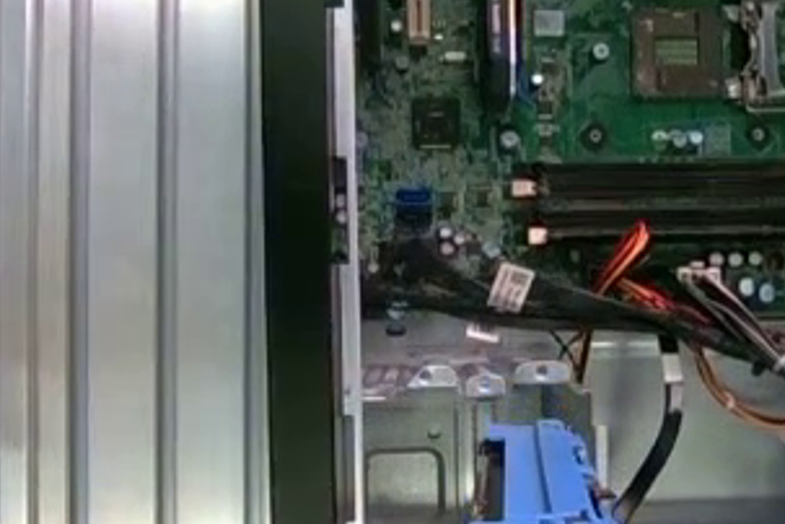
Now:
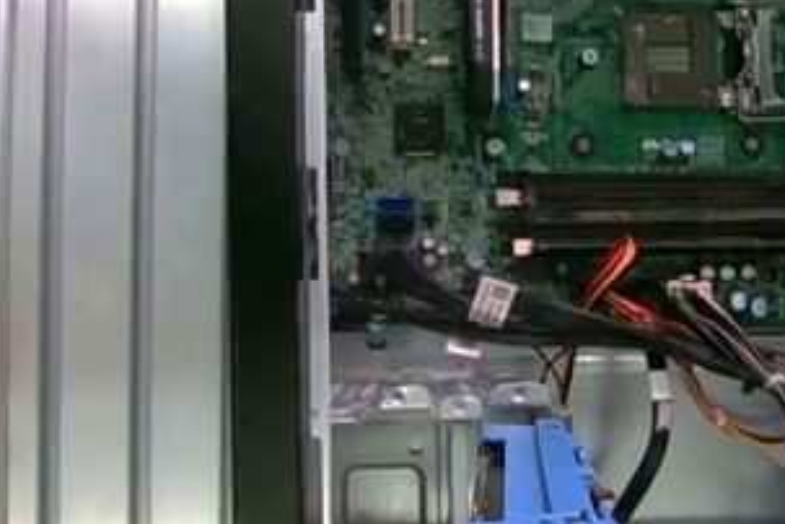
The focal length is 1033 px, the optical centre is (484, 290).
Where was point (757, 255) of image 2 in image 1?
[765, 242]
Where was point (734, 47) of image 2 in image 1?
[740, 40]
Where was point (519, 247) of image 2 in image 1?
[533, 236]
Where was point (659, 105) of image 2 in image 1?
[668, 96]
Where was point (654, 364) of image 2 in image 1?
[666, 348]
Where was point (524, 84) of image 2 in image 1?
[537, 77]
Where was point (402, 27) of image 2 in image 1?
[419, 23]
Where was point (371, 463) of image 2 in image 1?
[391, 447]
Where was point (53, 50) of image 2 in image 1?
[78, 50]
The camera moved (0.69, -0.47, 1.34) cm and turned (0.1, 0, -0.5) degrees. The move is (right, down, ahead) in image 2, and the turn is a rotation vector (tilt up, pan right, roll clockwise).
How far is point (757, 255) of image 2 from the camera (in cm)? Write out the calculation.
Same point in image 1: (765, 242)
Lens distortion: small
Corrected for the turn = (765, 242) rotated by (-0.1, 0, 0.5) degrees = (765, 246)
Disparity in y = 246 - 255 = -9 px, too small to triangulate
Depth by eye: about 44.9 cm
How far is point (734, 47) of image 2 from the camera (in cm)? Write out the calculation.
Same point in image 1: (740, 40)
Lens distortion: small
Corrected for the turn = (740, 40) rotated by (-0.1, 0, 0.5) degrees = (742, 44)
Disparity in x = 742 - 734 = 8 px, too small to triangulate
Depth by eye: about 45.3 cm
